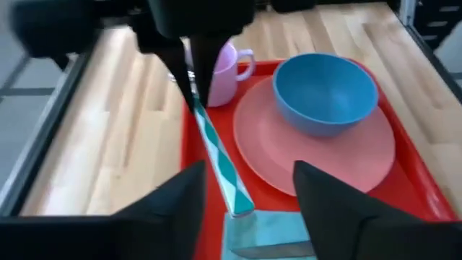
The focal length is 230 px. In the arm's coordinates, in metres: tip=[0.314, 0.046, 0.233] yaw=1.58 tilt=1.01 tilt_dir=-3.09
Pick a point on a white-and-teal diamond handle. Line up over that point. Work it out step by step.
White-and-teal diamond handle: at (236, 196)
Spot straight below the gripper: (254, 204)
Gap right in the image ~ -0.011 m
Gap up in the image ~ 0.006 m
Image right, in the arm's axes = (cos(yaw), sin(yaw)) = (cos(1.58), sin(1.58)) = (-0.009, 1.000)
Image up, in the arm's axes = (-sin(yaw), cos(yaw)) = (-1.000, -0.009)
Move = gap right * image right + gap up * image up = -0.011 * (-0.009, 1.000) + 0.006 * (-1.000, -0.009) = (-0.006, -0.011) m
New position = tip + move = (0.314, 0.046) + (-0.006, -0.011) = (0.308, 0.035) m
Distance to move = sqrt((-0.006)**2 + (-0.011)**2) = 0.013 m
Lined up already (within 0.02 m)? 0.013 < 0.02, so yes
